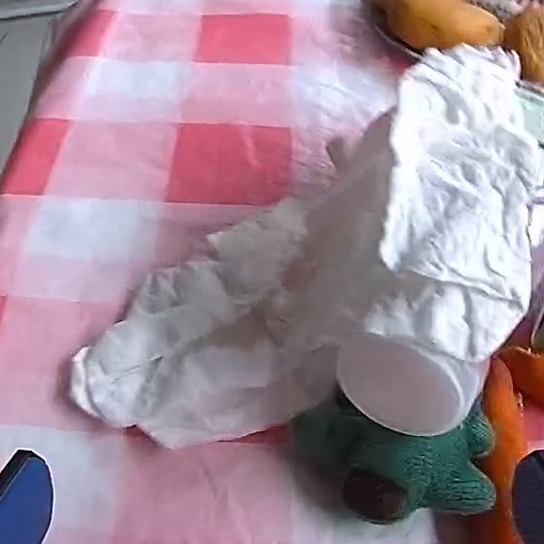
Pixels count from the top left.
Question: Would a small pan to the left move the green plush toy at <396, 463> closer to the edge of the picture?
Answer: yes

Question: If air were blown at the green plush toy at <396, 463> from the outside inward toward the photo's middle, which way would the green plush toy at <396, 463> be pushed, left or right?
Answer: left

